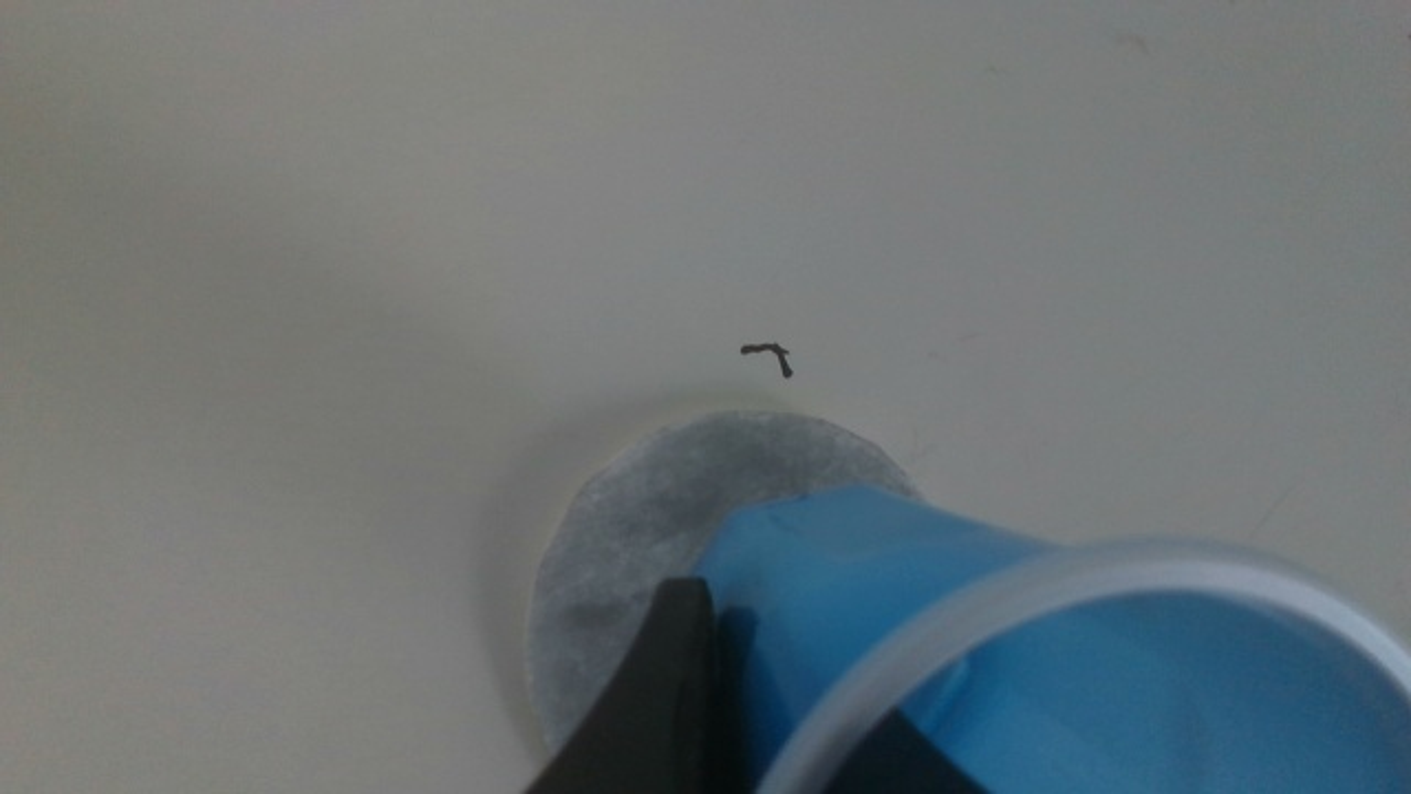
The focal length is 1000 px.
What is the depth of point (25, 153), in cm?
19.4
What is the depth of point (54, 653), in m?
0.175
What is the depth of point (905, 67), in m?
0.244
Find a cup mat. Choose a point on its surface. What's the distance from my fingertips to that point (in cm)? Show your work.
Where the fingertips would meet: pixel (747, 642), depth: about 11.9 cm
Cup mat: pixel (629, 541), depth: about 19.5 cm
Forward = object depth - fingertip depth = 19.5 - 11.9 = 7.6 cm
Right of the fingertips: about -2.1 cm
Down from the fingertips: about -0.1 cm
Distance = sqrt(forward^2 + right^2 + down^2) = sqrt(7.6^2 + (-2.1)^2 + (-0.1)^2) = 7.9 cm
